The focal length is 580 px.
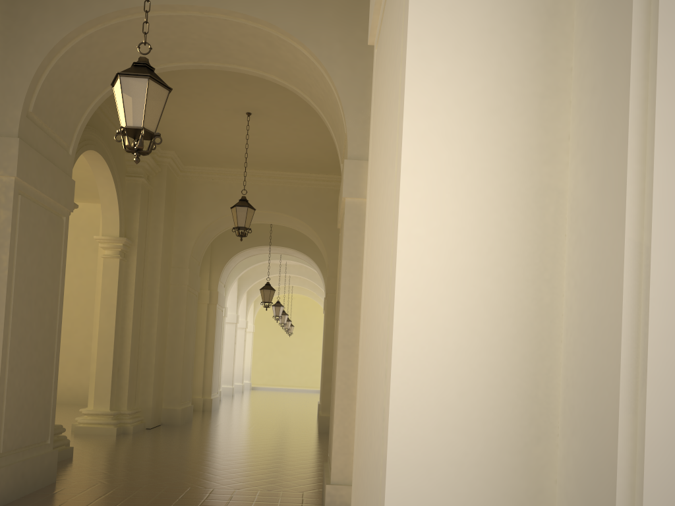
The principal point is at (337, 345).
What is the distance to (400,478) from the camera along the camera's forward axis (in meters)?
1.83

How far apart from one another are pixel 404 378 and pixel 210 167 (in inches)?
554

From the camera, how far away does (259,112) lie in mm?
11308

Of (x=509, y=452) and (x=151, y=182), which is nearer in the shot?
(x=509, y=452)

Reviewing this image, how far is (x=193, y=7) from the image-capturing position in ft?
21.2

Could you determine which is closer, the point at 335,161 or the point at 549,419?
the point at 549,419

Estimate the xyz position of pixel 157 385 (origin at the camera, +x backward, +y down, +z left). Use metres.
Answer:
(-14.05, 0.98, 4.37)

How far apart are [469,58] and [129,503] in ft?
20.4

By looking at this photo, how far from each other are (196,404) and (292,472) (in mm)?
10653

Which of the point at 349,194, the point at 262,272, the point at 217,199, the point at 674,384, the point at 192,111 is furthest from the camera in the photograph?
the point at 262,272

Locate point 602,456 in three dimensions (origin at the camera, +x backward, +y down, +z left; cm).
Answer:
(-157, 30, -72)

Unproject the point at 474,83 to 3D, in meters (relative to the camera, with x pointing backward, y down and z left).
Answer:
(-1.88, -0.85, -0.45)

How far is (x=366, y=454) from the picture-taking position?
250 centimetres

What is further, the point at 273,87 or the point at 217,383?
the point at 217,383

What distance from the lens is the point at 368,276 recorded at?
2.89 meters

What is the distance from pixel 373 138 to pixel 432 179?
1282 mm

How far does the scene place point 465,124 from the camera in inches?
73.9

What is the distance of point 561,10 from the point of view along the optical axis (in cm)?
190

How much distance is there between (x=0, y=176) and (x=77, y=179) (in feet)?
37.6

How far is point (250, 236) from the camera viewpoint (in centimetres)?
1937

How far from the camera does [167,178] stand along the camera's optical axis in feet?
45.8

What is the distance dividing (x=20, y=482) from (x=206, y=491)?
2.15 metres

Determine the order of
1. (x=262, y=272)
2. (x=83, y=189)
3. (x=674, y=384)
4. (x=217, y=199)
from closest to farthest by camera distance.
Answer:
(x=674, y=384) → (x=217, y=199) → (x=83, y=189) → (x=262, y=272)
